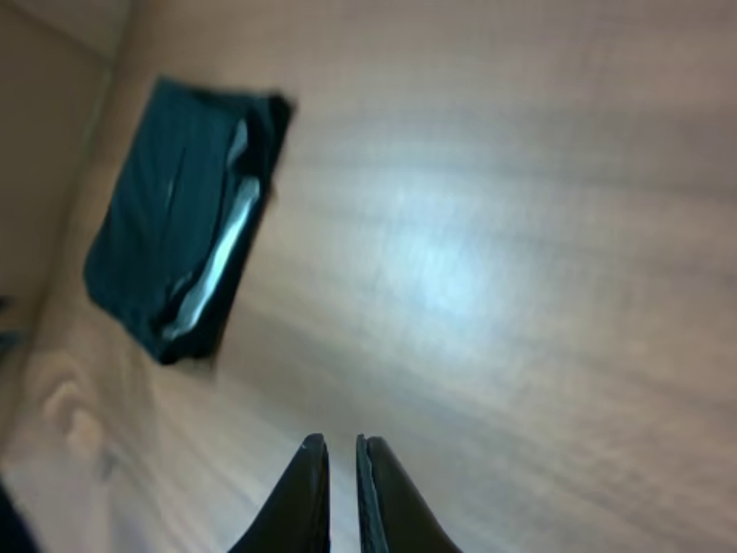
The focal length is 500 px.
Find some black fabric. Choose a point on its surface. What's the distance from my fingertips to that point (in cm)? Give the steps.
Where the fingertips would meet: at (352, 457), depth ≈ 9.5 cm
Black fabric: at (181, 175), depth ≈ 52.3 cm
Ahead = object depth − fingertip depth = 52.3 − 9.5 = 42.8 cm
Right of the fingertips ≈ -18.0 cm
Down from the fingertips ≈ -13.9 cm
Distance = √(ahead² + right² + down²) = √(42.8² + (-18.0)² + (-13.9)²) = 48.5 cm
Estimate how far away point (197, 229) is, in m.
0.496
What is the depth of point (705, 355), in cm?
24.3
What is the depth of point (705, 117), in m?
0.261
